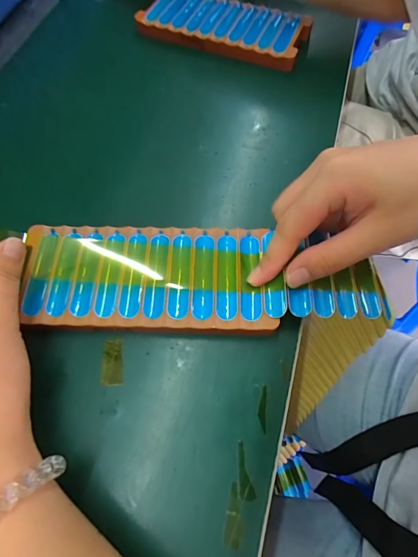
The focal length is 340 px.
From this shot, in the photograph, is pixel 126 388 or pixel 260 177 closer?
pixel 126 388

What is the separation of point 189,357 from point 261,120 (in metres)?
0.224

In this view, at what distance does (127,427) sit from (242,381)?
2.90 inches

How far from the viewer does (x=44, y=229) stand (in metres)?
0.248

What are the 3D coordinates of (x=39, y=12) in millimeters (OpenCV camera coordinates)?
(-196, -308, 395)

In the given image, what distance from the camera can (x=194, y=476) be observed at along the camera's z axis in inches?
7.48

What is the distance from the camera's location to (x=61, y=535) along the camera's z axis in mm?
143

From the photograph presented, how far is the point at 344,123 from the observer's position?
1.552 ft

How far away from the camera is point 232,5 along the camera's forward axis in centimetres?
37.0

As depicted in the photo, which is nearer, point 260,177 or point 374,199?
point 374,199

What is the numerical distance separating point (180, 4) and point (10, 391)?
1.385 feet

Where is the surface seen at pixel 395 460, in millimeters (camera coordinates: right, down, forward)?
(190, 186, 348)

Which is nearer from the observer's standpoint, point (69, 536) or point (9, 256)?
point (69, 536)

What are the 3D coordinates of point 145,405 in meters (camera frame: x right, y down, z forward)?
(-0.039, 0.077, 0.207)

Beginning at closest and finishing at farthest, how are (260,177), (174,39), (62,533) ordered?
(62,533) → (260,177) → (174,39)

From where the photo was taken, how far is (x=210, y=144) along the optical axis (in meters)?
0.297

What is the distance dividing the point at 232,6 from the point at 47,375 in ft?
1.339

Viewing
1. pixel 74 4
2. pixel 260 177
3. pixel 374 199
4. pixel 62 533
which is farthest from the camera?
pixel 74 4

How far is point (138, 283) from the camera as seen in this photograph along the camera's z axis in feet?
0.722

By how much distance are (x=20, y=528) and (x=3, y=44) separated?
44.6 cm

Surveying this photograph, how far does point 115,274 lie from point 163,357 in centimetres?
6.3

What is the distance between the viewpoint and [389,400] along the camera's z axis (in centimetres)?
37.7

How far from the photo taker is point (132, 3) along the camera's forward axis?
1.277ft
